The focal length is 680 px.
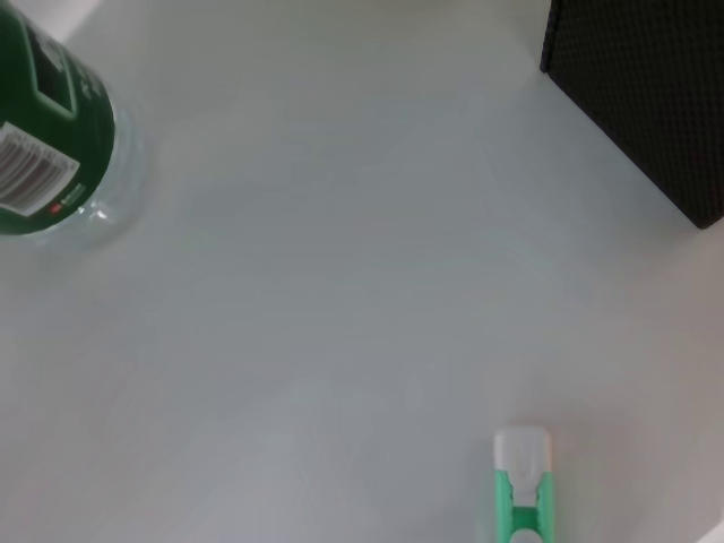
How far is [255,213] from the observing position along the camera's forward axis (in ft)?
0.725

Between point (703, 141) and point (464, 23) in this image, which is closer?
point (703, 141)

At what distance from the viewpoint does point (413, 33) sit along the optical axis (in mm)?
223

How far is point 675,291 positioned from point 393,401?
8.8cm

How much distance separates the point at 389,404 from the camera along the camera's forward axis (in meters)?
0.205

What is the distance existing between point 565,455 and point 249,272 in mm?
109

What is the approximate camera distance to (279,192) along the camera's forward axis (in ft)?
0.724

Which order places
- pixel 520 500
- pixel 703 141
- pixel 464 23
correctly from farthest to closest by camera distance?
pixel 464 23 > pixel 520 500 > pixel 703 141

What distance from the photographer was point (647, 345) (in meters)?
0.197

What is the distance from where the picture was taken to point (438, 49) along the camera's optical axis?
0.723ft

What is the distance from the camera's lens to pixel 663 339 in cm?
19.6

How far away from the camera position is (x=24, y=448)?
0.721 feet

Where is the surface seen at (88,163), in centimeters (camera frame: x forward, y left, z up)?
(18.7, 7.6, 3.0)

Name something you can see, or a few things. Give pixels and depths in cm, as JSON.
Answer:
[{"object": "bottle", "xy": [51, 147], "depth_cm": 17.1}, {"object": "pen holder", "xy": [645, 91], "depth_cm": 16.9}]

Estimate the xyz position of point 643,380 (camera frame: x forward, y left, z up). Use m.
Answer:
(0.195, -0.077, -0.031)

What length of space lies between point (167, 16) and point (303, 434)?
14.9 centimetres

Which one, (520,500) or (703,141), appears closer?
(703,141)

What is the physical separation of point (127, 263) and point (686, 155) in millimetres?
169
